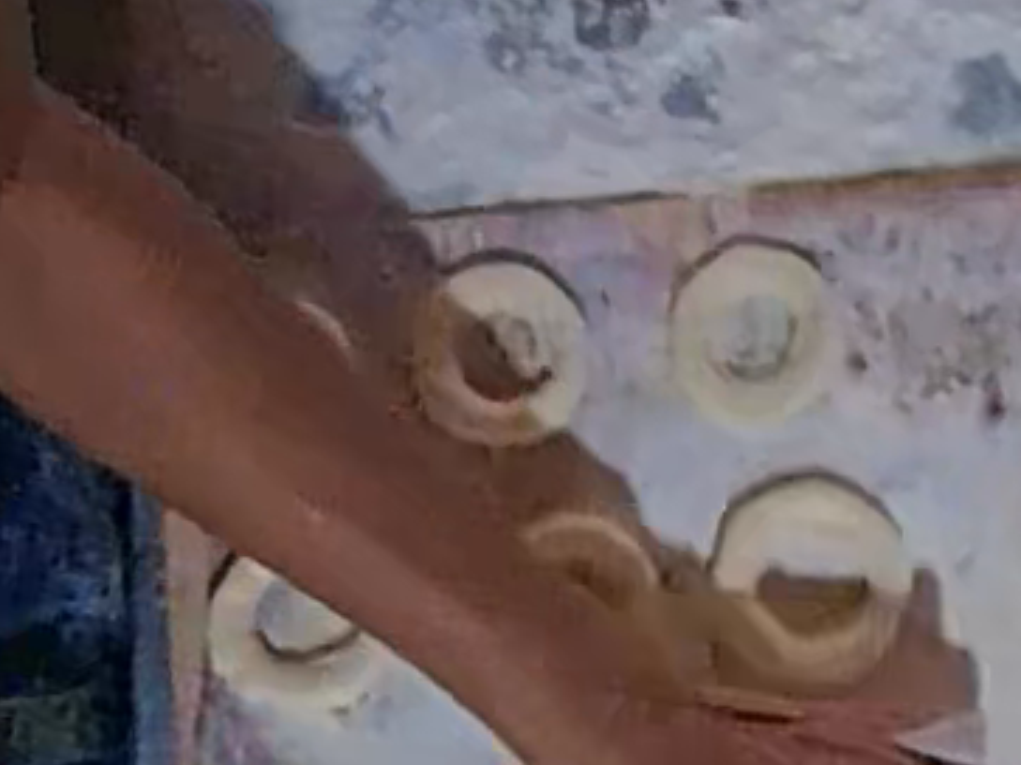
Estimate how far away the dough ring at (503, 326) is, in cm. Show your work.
Endpoints: (498, 252), (498, 449)
Physical size ≈ 6.7 cm
Size in pixels = 449 - 252 = 197 px
Focal length ≈ 1640 px
Distance from the camera = focal length * physical size / size in pixels = 1640 * 6.7 / 197 = 55.8 cm
